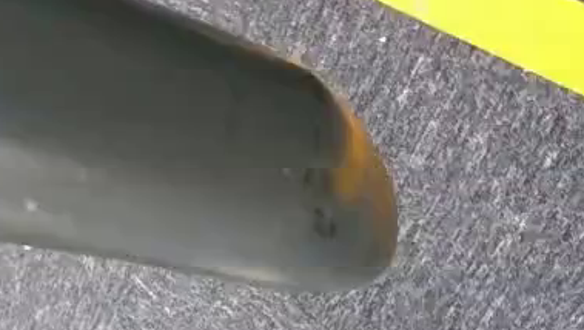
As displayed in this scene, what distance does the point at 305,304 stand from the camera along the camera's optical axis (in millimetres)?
671

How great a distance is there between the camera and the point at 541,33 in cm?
55.1

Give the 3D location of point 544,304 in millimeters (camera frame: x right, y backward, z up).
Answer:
(192, -553, -110)

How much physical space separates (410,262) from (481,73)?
0.553 feet

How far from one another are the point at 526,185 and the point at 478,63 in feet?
0.339

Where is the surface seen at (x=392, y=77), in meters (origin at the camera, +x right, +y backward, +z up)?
(0.083, -0.616, 0.075)

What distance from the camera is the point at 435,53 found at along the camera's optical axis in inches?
23.40

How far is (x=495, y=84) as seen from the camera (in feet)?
1.867

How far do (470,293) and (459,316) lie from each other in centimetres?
2.3

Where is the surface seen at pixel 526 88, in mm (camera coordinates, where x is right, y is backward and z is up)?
(174, -557, 57)

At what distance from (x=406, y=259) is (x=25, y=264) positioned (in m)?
0.559

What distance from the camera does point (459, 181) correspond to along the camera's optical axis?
586 mm

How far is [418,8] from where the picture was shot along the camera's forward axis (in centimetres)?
60.2

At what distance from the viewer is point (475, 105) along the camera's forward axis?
0.578 metres

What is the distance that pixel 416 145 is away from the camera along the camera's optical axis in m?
0.605

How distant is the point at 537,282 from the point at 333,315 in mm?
186

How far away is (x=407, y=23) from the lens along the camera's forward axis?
0.607m
